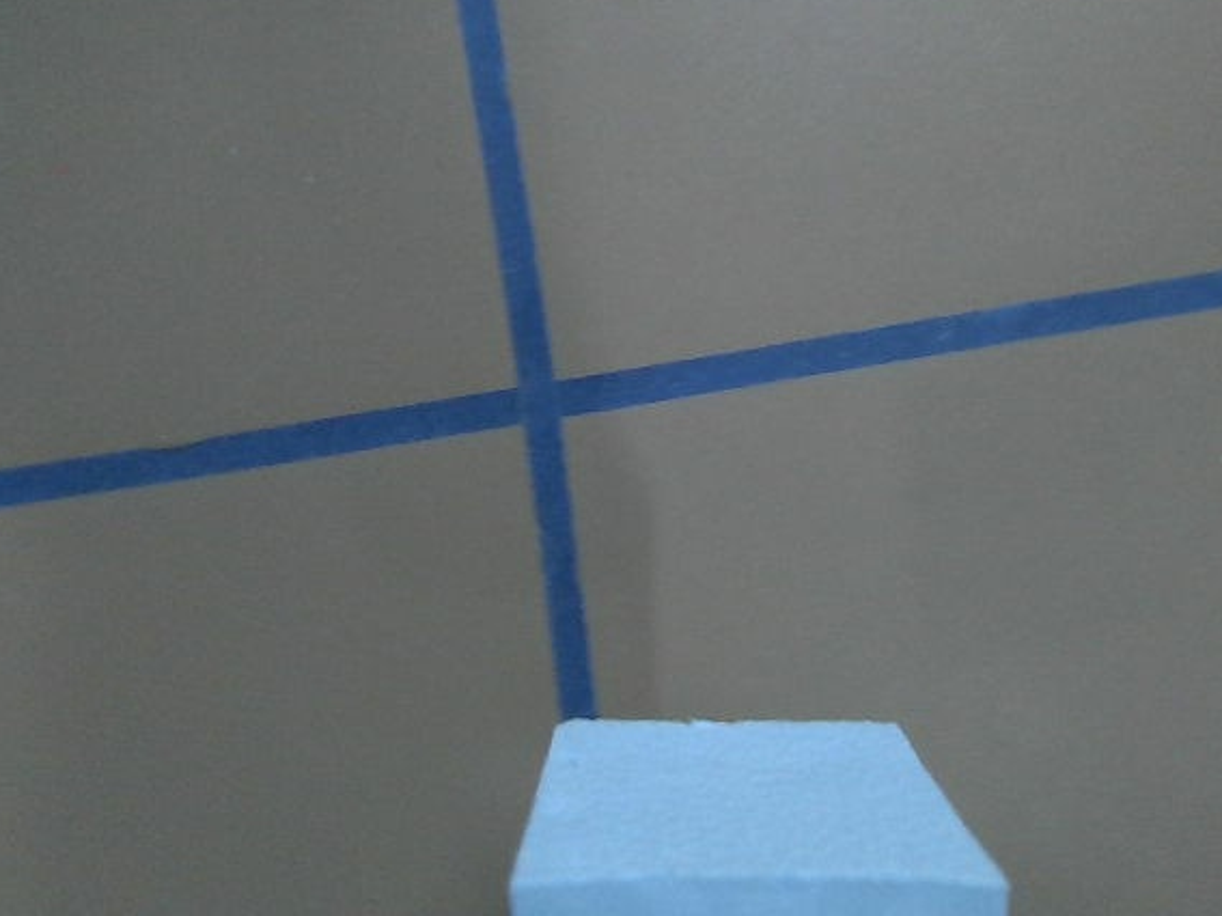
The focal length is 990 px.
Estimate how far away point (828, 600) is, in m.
0.262
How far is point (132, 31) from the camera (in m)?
0.261
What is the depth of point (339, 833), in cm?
25.7
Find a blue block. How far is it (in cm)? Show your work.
Pixel: (658, 817)
Edge pixels: (531, 817), (957, 817)
Span in pixels = 957 - 531 = 426 px
Physical span ≈ 5.6 cm
Distance = focal length * physical span / span in pixels = 990 * 5.6 / 426 = 13.0 cm
